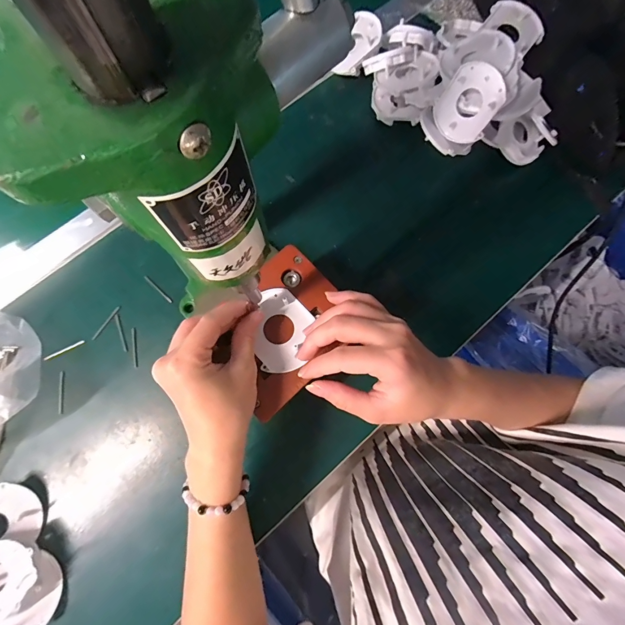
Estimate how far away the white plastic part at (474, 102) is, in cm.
34.4
